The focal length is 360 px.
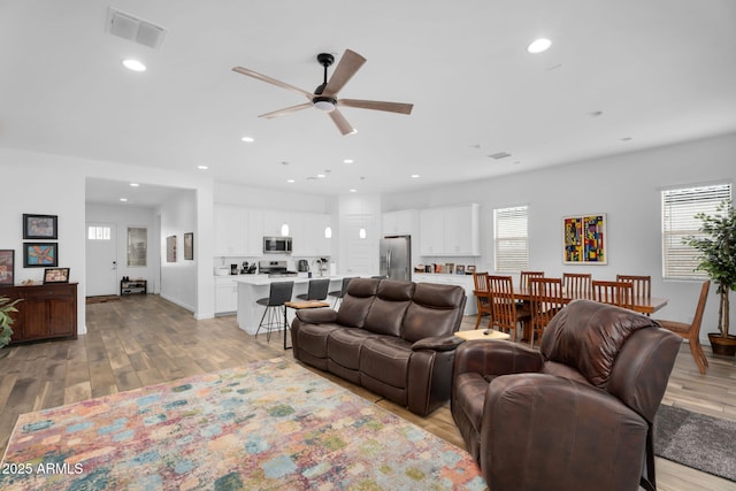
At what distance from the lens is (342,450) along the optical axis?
2.41 meters

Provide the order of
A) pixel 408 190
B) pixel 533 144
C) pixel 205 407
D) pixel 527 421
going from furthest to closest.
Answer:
pixel 408 190, pixel 533 144, pixel 205 407, pixel 527 421

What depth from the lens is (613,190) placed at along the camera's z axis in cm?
584

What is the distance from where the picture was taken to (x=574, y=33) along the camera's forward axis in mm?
2564

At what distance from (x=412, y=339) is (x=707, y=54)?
337 centimetres

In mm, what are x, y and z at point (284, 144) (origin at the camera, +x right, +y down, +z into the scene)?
(-1178, -1430, 5117)

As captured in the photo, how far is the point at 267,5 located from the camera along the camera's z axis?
7.43ft

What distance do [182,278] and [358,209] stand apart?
14.8ft

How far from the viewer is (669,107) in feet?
12.7

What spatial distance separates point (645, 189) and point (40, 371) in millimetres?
8272

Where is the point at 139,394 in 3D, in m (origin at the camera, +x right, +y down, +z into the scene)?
(-2.07, 1.36, 3.29)

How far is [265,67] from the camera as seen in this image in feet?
9.89

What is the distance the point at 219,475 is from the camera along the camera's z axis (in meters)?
2.14

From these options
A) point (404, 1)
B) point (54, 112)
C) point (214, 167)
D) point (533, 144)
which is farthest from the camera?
point (214, 167)

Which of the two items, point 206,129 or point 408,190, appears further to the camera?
point 408,190

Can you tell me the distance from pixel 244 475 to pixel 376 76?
3.11 m

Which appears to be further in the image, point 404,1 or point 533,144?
point 533,144

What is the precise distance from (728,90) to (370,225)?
6807mm

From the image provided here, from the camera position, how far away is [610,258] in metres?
5.88

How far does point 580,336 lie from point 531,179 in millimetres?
5247

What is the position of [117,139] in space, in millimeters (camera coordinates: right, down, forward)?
(-3340, -1413, 4836)

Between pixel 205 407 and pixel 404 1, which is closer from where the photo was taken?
pixel 404 1

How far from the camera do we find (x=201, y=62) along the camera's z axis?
292 cm
